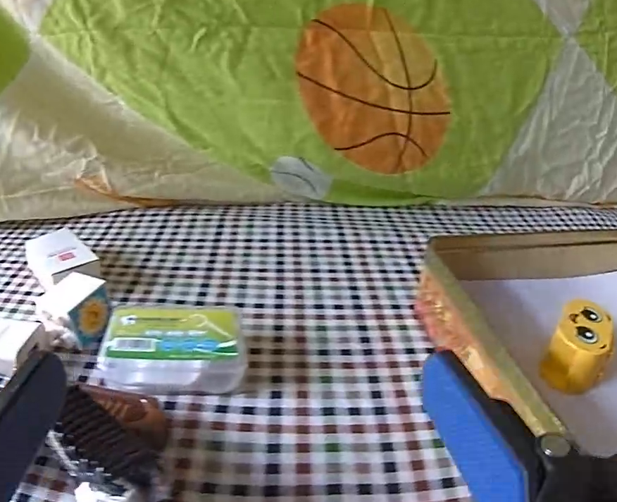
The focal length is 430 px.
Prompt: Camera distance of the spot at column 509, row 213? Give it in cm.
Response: 46.6

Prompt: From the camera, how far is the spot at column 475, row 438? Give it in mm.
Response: 84

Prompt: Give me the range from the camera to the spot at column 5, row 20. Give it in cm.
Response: 28.8

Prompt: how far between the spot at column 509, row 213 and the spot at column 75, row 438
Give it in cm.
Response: 47.6

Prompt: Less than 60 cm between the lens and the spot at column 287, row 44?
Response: Yes.

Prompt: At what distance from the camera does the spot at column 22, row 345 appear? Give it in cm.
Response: 20.4

